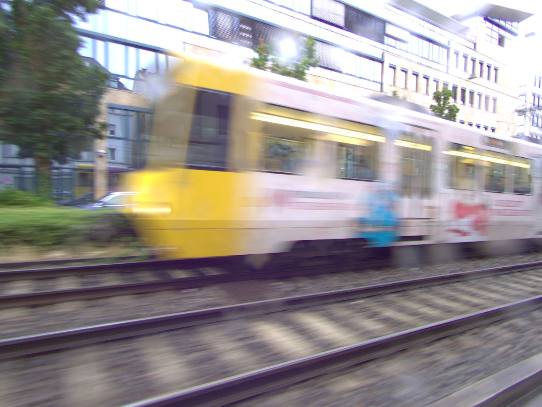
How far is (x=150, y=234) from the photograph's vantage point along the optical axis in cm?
577

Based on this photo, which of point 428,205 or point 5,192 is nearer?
point 428,205

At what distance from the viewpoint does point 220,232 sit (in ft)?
17.2

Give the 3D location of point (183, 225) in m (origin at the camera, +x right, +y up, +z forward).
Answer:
(-1.61, -0.39, 6.07)

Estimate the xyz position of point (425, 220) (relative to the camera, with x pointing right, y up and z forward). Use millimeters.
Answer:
(3645, -399, 8130)

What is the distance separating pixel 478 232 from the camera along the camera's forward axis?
9.66 m

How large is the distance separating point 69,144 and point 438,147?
47.3 ft

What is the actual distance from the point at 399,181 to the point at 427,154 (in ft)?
3.79

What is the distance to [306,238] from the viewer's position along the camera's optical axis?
617cm

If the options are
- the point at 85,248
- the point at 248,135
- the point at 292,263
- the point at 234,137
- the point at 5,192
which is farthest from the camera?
the point at 5,192

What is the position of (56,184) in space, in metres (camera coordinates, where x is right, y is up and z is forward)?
(-11.00, 0.93, 16.54)

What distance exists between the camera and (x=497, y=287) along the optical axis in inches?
259

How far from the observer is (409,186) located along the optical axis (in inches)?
305

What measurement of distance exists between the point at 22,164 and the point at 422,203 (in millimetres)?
17705

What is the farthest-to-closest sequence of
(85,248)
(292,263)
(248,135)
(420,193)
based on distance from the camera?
(420,193), (85,248), (292,263), (248,135)

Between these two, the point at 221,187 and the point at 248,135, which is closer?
the point at 221,187

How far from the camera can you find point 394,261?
8.32 metres

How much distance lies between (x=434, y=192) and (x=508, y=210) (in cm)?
405

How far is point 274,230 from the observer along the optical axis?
225 inches

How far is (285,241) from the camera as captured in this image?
591 centimetres

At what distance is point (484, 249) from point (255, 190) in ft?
29.4

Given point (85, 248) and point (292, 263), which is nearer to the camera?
point (292, 263)

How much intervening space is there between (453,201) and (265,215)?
225 inches
